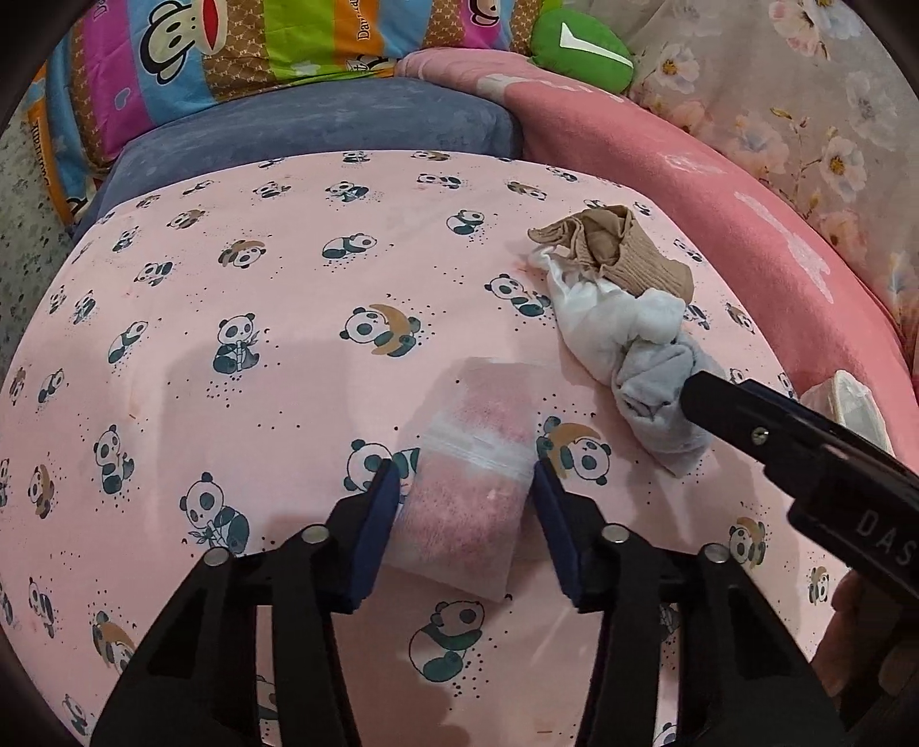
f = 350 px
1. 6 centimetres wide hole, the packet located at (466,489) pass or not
yes
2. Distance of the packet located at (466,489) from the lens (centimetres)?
~11.3 centimetres
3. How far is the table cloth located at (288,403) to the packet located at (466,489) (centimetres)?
~7.9 centimetres
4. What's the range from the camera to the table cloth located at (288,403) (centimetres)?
~13.1 centimetres
